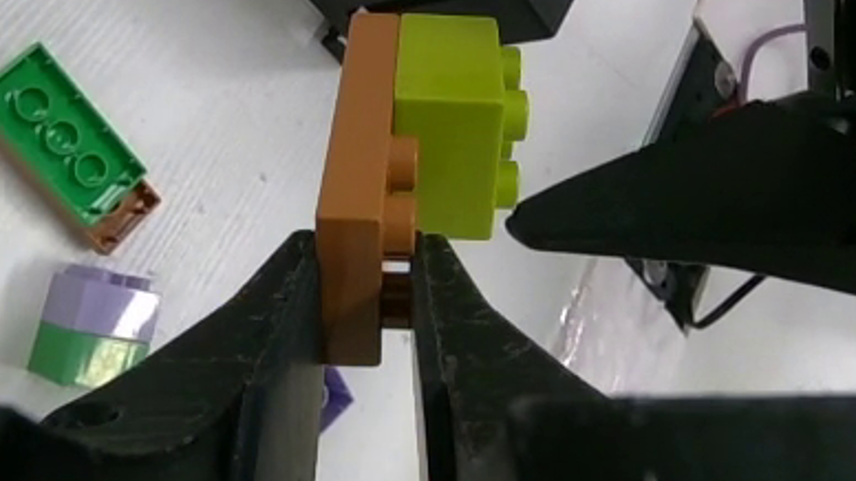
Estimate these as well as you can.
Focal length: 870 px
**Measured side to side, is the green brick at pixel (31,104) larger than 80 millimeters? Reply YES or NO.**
NO

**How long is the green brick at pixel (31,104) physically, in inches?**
2.5 inches

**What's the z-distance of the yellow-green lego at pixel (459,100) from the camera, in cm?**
14.6 centimeters

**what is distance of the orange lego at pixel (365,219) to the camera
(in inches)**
4.8 inches

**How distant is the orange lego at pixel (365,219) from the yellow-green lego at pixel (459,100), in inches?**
1.3 inches

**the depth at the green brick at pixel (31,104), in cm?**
31.2 centimeters

